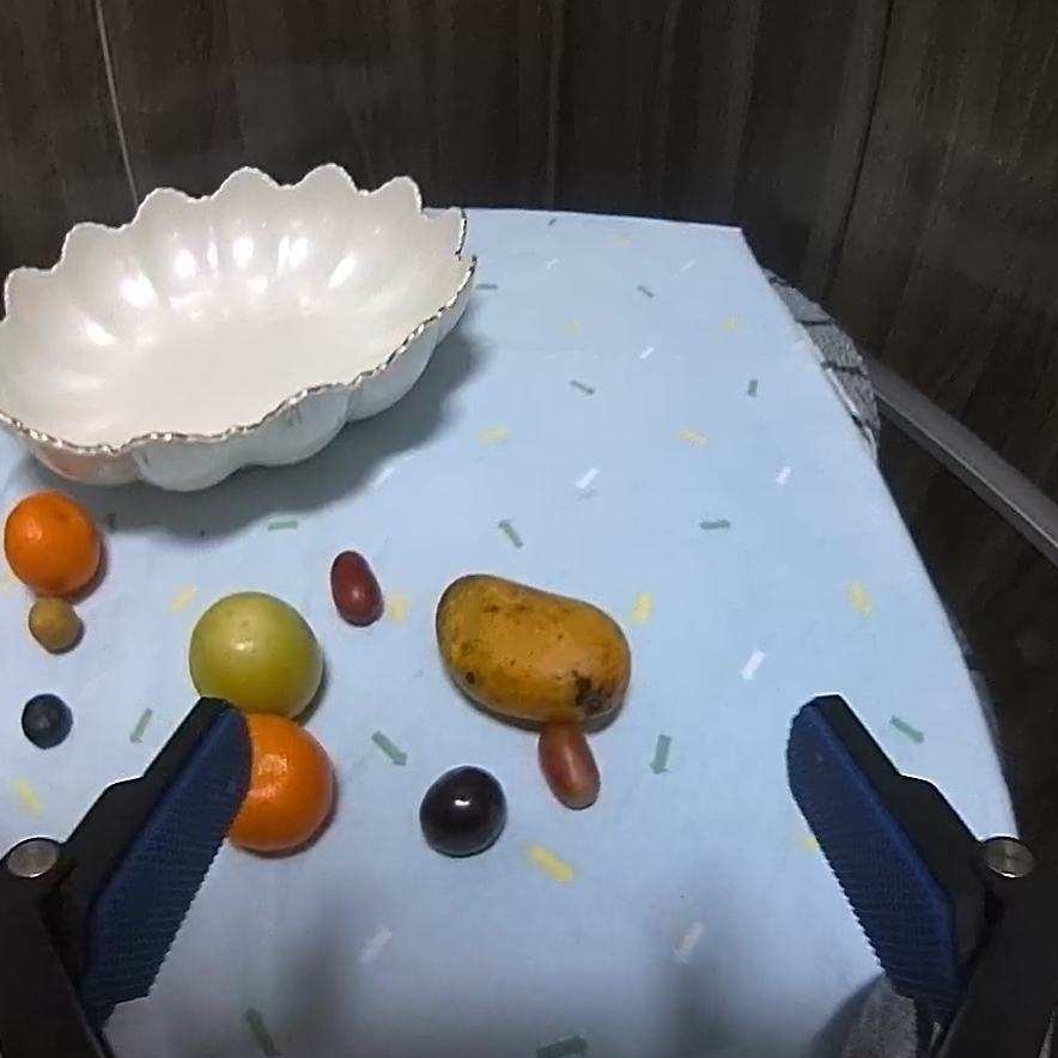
| estimated 3D distance, the white scalloped bowl at pixel <205, 340> to the mango at pixel <537, 658> | 308 mm |
| width of the mango at pixel <537, 658> in scene | 45 mm |
| the mango at pixel <537, 658> max extent | 69 mm |
| the mango at pixel <537, 658> depth value | 236 mm |
